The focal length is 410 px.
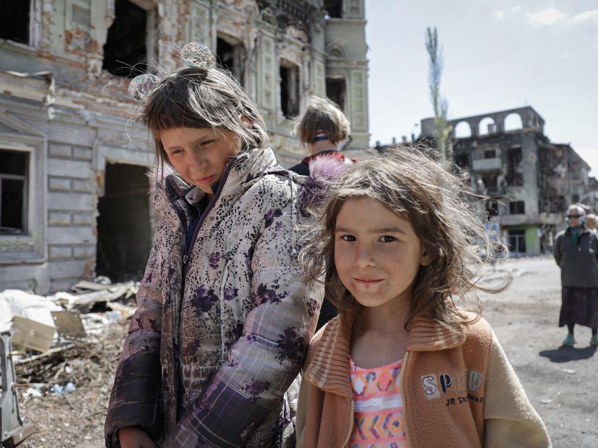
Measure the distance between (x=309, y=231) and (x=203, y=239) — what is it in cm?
34

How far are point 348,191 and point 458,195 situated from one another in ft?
1.80

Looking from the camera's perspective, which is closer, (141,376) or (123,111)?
(141,376)

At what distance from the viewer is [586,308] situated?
19.0 ft

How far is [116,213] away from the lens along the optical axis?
13.3m

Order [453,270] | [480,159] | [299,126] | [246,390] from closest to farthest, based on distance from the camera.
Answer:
[246,390]
[453,270]
[299,126]
[480,159]

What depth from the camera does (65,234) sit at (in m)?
8.87

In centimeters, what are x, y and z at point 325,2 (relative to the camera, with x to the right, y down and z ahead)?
(115, -945, 1766)

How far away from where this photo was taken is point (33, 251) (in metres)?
8.38

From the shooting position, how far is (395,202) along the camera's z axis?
1233mm

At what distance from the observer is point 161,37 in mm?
10825

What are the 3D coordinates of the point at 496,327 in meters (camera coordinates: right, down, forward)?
(3.39, 1.77, 7.07)

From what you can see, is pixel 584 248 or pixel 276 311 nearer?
pixel 276 311

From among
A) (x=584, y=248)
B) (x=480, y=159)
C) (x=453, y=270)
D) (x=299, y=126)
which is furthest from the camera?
(x=480, y=159)

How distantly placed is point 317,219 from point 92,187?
365 inches

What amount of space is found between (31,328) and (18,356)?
1.15 ft

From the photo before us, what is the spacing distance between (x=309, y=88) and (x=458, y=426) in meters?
15.1

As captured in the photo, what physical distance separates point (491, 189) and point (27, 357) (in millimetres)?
41640

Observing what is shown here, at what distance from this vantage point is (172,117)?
1310 mm

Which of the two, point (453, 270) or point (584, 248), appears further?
point (584, 248)

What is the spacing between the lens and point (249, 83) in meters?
13.2

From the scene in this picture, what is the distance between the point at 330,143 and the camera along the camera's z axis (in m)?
2.82

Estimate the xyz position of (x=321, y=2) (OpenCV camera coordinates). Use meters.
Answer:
(0.89, -8.51, 15.91)
